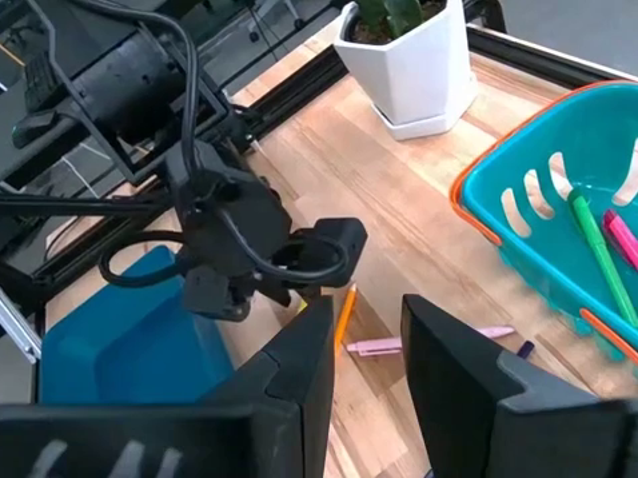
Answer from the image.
The white pot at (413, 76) is on the left or the right of the end effector? Format: JSON
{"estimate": "right"}
The green pen at (585, 219) is on the left or the right of the end effector? Format: JSON
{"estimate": "right"}
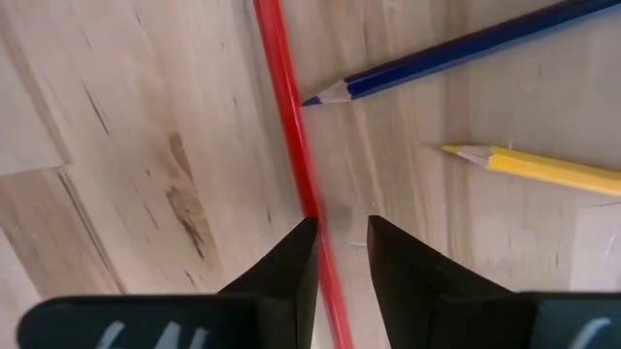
The dark pencil at (473, 47) is on the left or the right of the end effector? Format: JSON
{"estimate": "right"}
The yellow pencil at (499, 159) is on the left or the right of the end effector? Format: JSON
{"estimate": "right"}
